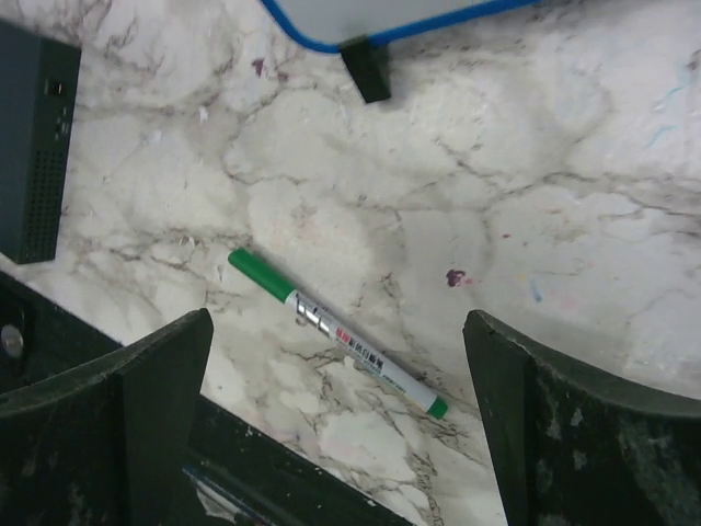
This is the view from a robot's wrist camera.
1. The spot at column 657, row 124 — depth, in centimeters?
About 16.2cm
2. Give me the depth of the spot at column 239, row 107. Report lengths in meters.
About 0.238m
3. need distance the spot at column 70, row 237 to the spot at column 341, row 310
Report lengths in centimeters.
About 22.6cm
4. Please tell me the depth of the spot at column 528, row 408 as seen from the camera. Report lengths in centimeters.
About 9.5cm
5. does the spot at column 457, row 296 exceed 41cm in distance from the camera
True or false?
False
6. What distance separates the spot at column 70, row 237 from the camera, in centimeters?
About 31.6cm
